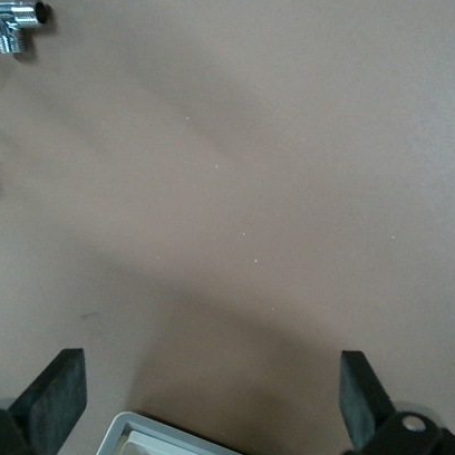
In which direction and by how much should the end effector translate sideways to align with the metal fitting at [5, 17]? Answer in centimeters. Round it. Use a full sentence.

The left-right offset of the metal fitting at [5, 17] with respect to the end effector is 16 centimeters to the left.

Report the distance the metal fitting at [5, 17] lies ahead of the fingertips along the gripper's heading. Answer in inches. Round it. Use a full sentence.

For the fingertips to be even with the metal fitting at [5, 17], the arm must advance 6 inches.

